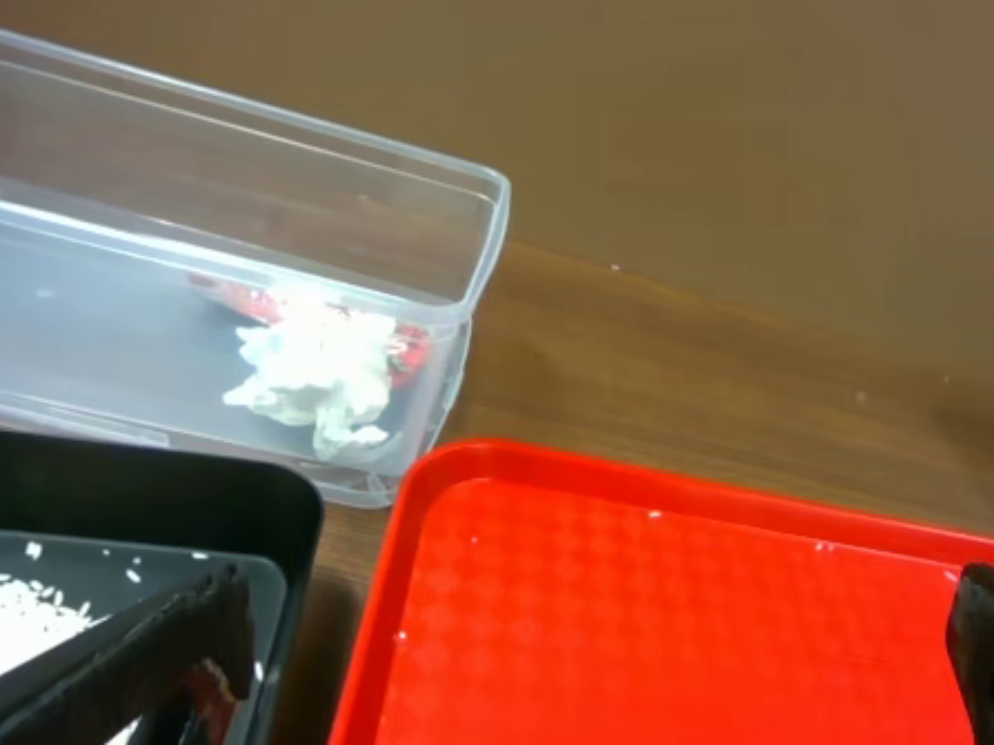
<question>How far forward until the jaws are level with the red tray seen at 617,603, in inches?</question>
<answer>6.4</answer>
